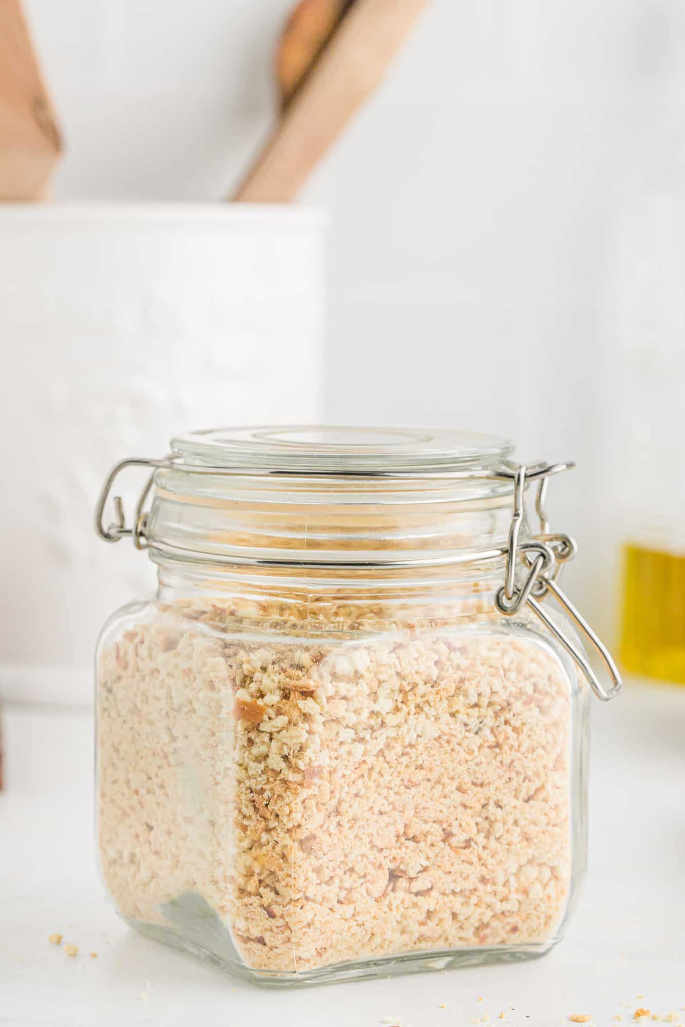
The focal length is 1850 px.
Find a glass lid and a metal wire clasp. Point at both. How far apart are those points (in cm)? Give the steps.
Glass lid: at (341, 450), depth ~ 44.4 cm
Metal wire clasp: at (546, 577), depth ~ 46.3 cm
Gap across the image ~ 6.0 cm
Depth gap = 46.3 - 44.4 = 1.9 cm
Total distance = sqrt(gap across the image**2 + depth gap**2) = sqrt(6.0**2 + 1.9**2) = 6.3 cm
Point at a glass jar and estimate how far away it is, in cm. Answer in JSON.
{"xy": [344, 706], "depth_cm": 42.7}
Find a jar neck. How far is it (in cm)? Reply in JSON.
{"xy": [331, 589], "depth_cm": 44.1}
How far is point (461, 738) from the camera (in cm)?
43.8
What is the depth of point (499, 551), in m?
0.456
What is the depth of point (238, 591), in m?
0.452
